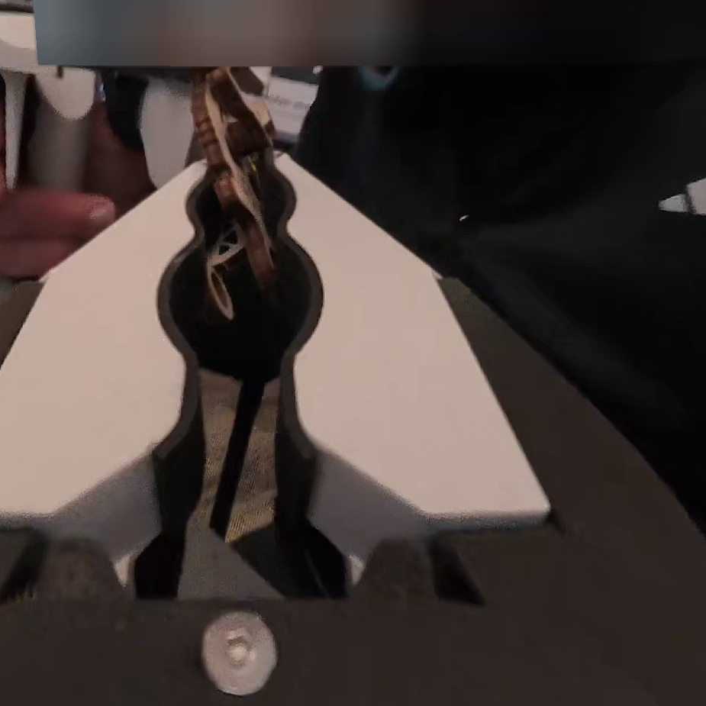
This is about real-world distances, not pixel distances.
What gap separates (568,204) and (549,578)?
29.4 cm

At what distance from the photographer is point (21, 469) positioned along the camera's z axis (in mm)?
66

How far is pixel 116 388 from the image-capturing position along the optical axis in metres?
0.075

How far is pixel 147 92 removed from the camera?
219 mm

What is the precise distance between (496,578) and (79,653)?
0.124 ft

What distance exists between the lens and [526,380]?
0.085 m

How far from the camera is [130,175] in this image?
254 millimetres

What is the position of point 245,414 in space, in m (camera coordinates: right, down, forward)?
(-0.160, 0.077, 0.900)

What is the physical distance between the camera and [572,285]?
0.327 metres

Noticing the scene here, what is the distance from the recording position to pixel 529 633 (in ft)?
0.196

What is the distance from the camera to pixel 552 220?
13.09 inches

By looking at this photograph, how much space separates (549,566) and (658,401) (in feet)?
0.893

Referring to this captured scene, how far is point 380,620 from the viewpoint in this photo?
5.8 cm

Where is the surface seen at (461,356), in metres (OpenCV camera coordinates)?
(0.013, -0.001, 0.087)

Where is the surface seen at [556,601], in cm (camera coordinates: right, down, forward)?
(1.7, 2.1, 6.6)
